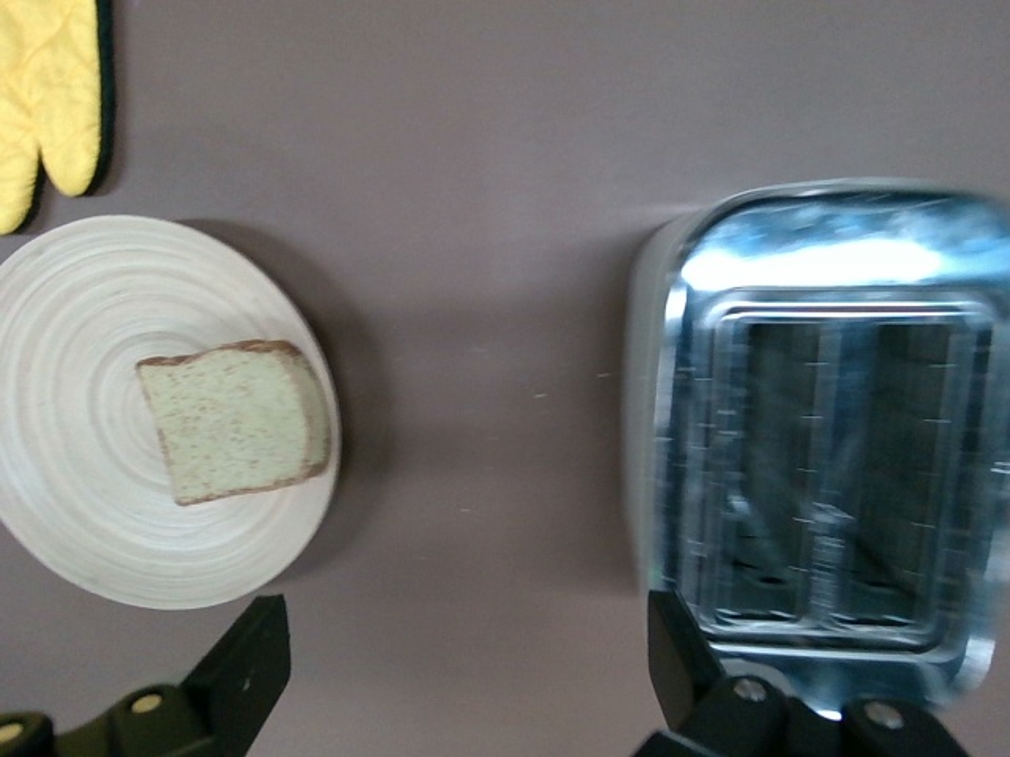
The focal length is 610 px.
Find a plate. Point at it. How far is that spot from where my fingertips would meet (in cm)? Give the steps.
Where the fingertips would meet: pixel (468, 603), depth ≈ 16.4 cm
Plate: pixel (106, 292), depth ≈ 45.6 cm
Ahead = object depth − fingertip depth = 45.6 − 16.4 = 29.2 cm
Right of the fingertips ≈ -29.2 cm
Down from the fingertips ≈ -12.6 cm
Distance = √(ahead² + right² + down²) = √(29.2² + (-29.2)² + (-12.6)²) = 43.2 cm
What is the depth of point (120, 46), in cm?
44.4
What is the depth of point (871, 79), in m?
0.394
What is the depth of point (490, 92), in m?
0.422
